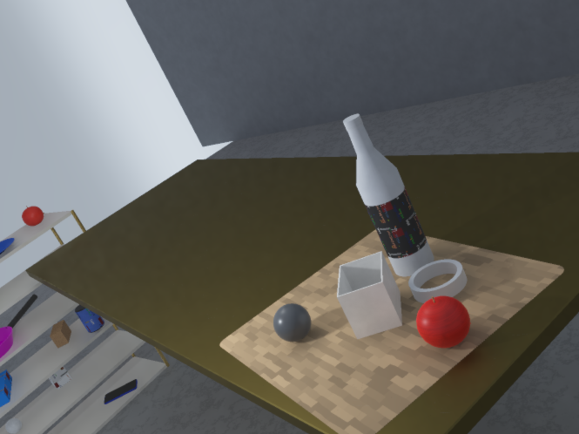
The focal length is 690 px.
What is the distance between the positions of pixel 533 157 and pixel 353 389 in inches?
27.98

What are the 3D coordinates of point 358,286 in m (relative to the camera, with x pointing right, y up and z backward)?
(0.120, -0.121, -1.202)

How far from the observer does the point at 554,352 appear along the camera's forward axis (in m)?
1.945

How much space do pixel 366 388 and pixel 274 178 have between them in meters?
1.179

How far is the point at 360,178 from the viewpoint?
1182 mm

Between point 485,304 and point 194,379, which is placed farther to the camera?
point 194,379

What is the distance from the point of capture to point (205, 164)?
2669mm

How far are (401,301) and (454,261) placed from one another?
0.364 ft

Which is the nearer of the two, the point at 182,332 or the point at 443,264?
the point at 443,264

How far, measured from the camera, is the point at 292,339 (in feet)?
3.866

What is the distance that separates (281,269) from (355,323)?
40.7cm

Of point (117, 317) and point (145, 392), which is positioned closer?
point (117, 317)

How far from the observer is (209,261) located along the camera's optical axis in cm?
172.8

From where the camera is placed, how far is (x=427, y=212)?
1.435 metres

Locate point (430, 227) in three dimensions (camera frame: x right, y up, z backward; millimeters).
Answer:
(280, -22, -1366)

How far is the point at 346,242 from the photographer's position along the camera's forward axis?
147.6cm

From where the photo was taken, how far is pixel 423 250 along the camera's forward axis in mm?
1222
